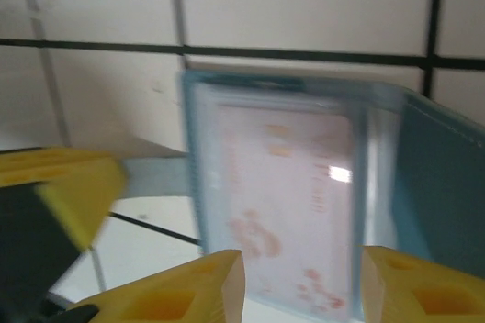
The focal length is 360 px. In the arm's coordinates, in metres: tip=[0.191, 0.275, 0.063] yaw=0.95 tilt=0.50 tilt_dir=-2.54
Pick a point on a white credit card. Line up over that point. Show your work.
White credit card: at (287, 159)
Where the gripper would land: (352, 199)
Offset right in the image ≈ -0.025 m
Offset up in the image ≈ 0.012 m
Image right, in the arm's axes = (cos(yaw), sin(yaw)) = (cos(0.95), sin(0.95)) = (0.582, 0.813)
Image up, in the arm's axes = (-sin(yaw), cos(yaw)) = (-0.813, 0.582)
Move = offset right × image right + offset up × image up = -0.025 × (0.582, 0.813) + 0.012 × (-0.813, 0.582) = (-0.024, -0.013) m
Goal = tip + move = (0.191, 0.275) + (-0.024, -0.013) = (0.167, 0.262) m
Length of the move = √((-0.024)² + (-0.013)²) = 0.027 m
Lined up before moving (within 0.02 m)? 0.027 ≥ 0.02, so no
